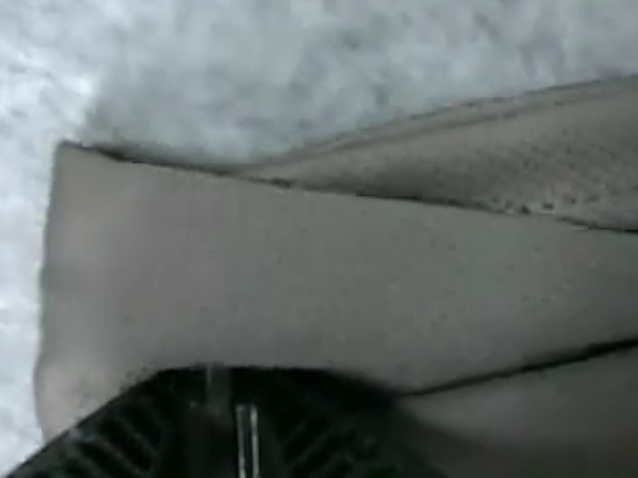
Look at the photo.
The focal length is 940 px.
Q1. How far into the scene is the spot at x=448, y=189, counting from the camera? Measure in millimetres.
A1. The depth is 123 millimetres.

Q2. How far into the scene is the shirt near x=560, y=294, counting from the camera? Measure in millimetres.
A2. The depth is 127 millimetres.

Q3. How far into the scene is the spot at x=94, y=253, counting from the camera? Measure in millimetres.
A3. The depth is 123 millimetres.

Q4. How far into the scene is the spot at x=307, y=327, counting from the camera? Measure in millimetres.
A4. The depth is 126 millimetres.

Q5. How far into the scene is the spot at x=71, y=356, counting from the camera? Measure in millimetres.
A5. The depth is 127 millimetres.

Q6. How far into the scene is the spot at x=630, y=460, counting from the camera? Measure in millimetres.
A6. The depth is 135 millimetres.

